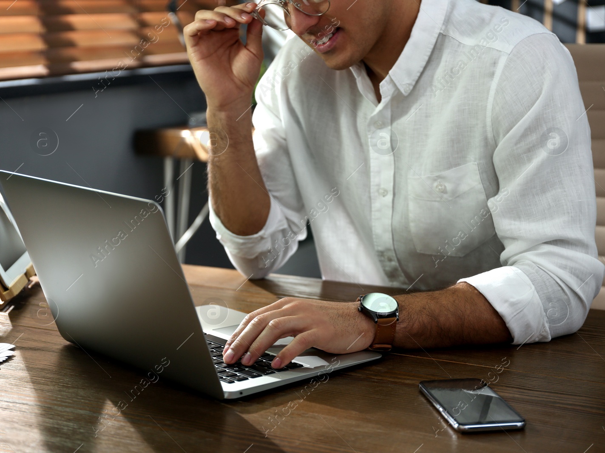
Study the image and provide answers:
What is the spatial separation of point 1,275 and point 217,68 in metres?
0.57

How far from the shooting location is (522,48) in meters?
1.04

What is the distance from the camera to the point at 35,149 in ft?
6.19

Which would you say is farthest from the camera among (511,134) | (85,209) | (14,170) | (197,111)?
(197,111)

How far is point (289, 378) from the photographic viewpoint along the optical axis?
2.34 ft

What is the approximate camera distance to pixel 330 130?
1320 mm

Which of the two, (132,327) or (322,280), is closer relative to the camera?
(132,327)

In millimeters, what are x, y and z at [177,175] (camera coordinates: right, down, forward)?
(-547, -224, 2708)

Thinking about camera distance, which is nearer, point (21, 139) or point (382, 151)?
point (382, 151)

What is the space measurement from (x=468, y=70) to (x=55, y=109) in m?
1.43

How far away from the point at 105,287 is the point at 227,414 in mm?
208

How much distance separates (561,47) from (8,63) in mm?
1598

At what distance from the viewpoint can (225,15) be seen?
1.21m

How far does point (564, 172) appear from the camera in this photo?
37.2 inches

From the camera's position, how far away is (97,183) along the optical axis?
89.2 inches

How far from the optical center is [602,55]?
1.30 metres

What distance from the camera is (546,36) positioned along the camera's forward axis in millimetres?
1046

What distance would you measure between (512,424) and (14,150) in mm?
1622

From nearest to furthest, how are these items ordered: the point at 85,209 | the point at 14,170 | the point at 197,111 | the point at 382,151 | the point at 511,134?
the point at 85,209 < the point at 511,134 < the point at 382,151 < the point at 14,170 < the point at 197,111

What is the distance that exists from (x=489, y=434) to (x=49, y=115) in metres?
1.77

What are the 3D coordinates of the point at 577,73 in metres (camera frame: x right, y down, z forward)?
(0.59, -0.33, 1.33)

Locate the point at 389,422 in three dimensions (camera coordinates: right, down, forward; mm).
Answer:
(89, 200, 630)

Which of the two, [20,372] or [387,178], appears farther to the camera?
[387,178]
